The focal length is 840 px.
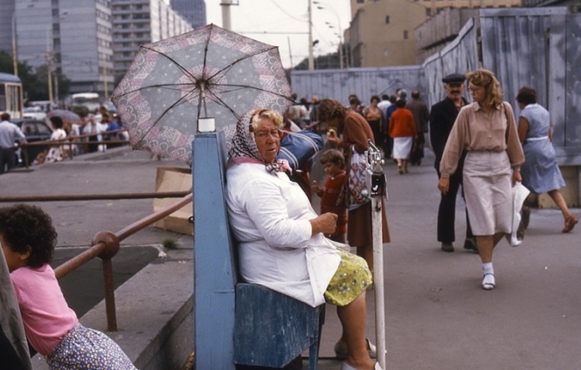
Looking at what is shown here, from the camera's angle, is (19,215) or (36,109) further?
(36,109)

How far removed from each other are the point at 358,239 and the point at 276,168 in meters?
2.48

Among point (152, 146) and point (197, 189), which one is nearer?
point (197, 189)

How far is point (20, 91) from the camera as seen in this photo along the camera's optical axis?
35770 mm

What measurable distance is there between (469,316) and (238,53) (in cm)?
271

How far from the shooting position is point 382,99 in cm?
2842

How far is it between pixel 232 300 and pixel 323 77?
106 ft

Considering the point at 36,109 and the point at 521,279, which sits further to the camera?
the point at 36,109

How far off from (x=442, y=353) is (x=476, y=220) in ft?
6.31

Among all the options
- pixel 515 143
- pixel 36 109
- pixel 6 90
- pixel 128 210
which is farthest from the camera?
pixel 36 109

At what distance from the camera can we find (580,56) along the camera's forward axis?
1190cm

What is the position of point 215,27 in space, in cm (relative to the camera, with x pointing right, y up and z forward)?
(-51, 107, 574)

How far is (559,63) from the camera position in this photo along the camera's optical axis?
11.9 meters

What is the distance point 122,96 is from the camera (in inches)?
226

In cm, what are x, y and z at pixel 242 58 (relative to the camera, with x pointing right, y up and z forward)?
(-33, 86, 574)

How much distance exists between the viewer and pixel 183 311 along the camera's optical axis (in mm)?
5502

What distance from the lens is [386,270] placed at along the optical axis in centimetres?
818

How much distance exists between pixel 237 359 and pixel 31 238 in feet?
5.24

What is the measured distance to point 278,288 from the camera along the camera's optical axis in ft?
14.6

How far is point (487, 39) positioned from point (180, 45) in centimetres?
741

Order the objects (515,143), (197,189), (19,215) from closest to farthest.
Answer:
1. (19,215)
2. (197,189)
3. (515,143)

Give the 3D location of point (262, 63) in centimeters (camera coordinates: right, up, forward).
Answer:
(-19, 83, 577)

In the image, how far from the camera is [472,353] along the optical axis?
5625 mm
